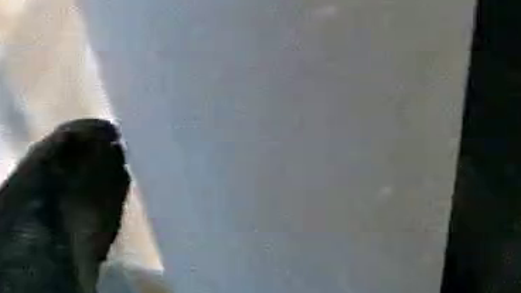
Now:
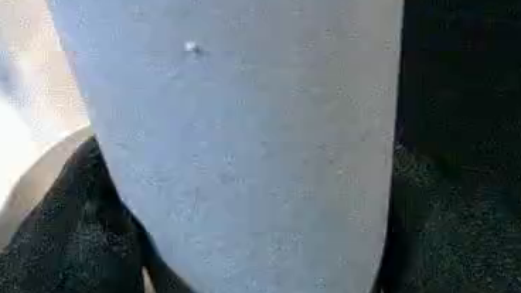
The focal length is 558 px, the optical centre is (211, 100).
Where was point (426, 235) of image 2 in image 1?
on the gripper
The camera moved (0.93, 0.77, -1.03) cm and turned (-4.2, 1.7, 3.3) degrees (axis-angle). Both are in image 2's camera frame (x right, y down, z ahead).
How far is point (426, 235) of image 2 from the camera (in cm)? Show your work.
Same point in image 1: it moves with the camera, so can't triangulate
Estimated depth ≈ 7.2 cm
